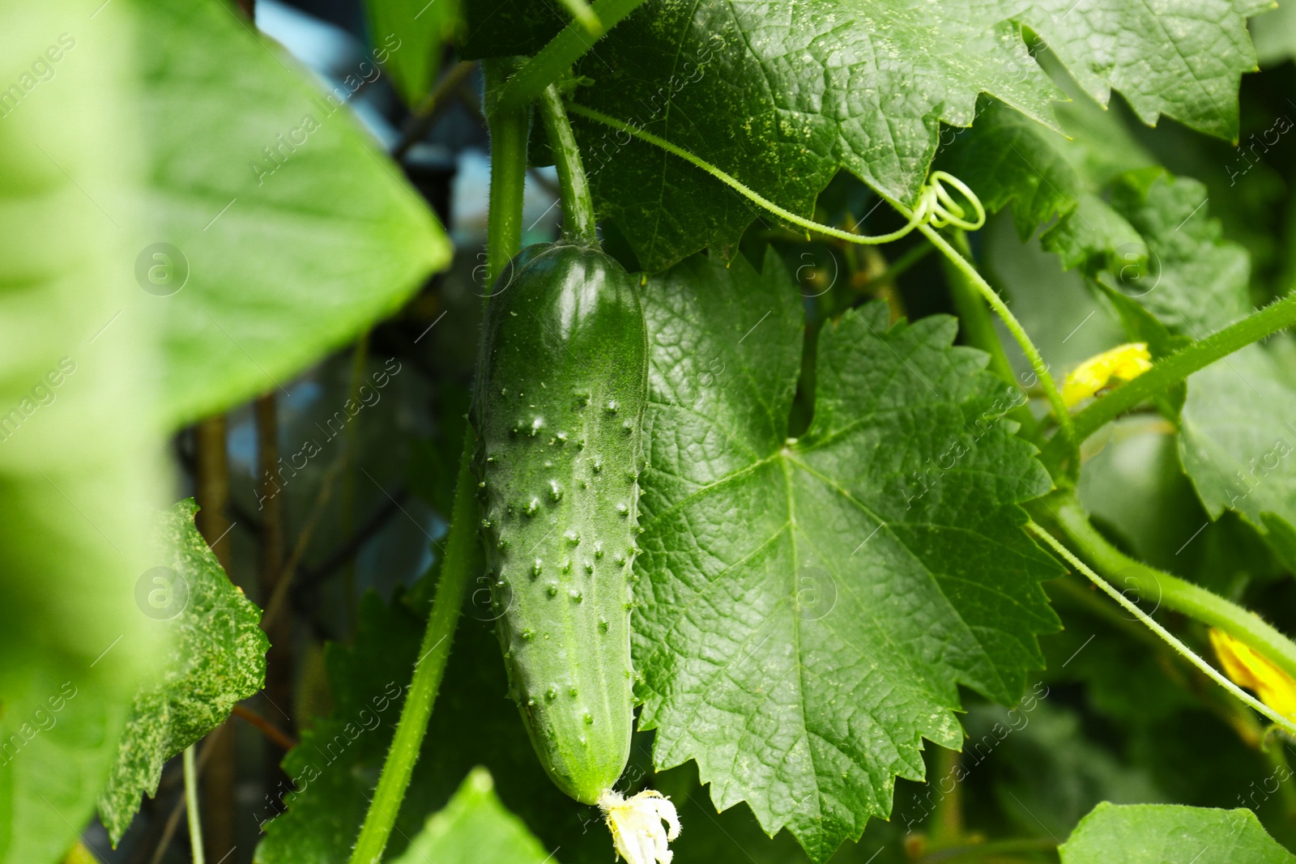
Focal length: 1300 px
Work out how far the cucumber is from the camera's viewpoint. [centimeters] Number only.
Answer:
22.9
Depth reading at the hairy green stem near <1011, 326>? [centimeters] Number only.
Answer:
28.8
Tell me how far into the scene the green leaf near <187, 662> sits, measured from the camera. [centimeters] Number only.
Answer:
25.0
I'd like to know the width of the cucumber. [centimeters] Number only.
Answer:
2.8
how long is the thing, the cucumber
[centimeters] Number only.
Answer:
9.9
